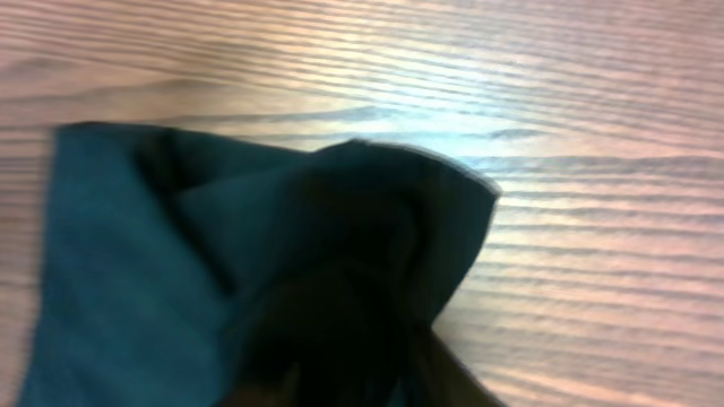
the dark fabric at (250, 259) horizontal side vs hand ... left
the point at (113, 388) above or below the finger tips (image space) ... below
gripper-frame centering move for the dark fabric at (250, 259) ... left by 5.2 cm, down by 2.6 cm
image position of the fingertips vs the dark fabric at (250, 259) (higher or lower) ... lower
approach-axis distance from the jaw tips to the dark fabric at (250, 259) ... 7.6 cm
